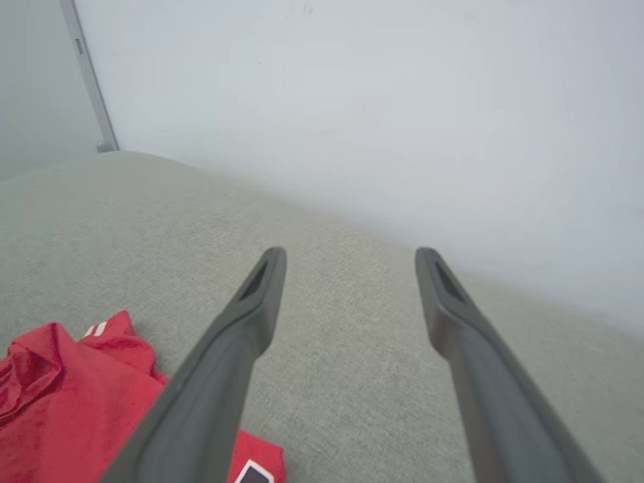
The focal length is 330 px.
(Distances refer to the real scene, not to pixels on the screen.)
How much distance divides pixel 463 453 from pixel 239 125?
2.311 ft

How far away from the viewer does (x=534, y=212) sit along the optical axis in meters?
0.478

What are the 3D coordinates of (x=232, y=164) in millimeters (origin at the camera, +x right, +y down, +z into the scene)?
(-213, -186, 796)

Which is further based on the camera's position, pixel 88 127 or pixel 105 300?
pixel 88 127

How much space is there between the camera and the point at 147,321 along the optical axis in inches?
11.94

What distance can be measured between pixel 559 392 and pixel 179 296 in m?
0.351

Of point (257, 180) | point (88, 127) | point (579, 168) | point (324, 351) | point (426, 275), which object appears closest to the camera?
point (426, 275)

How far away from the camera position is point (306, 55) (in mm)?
565

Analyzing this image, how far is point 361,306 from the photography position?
0.325 m

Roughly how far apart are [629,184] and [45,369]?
641 millimetres

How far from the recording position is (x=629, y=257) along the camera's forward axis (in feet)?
1.409

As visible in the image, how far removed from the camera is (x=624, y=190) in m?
0.401

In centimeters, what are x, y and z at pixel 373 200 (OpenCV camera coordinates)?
(9.9, -7.9, 62.2)

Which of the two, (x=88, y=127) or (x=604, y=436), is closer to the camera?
(x=604, y=436)

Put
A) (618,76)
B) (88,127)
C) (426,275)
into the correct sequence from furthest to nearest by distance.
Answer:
(88,127), (618,76), (426,275)

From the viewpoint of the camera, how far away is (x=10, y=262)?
36.5 centimetres

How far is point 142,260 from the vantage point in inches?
14.69

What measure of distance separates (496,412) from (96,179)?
2.105 ft

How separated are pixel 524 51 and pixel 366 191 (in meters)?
0.324

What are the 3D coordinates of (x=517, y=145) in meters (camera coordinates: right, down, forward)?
(0.283, -0.139, 0.451)

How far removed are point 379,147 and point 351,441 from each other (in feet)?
1.529

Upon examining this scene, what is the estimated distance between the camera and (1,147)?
841 mm
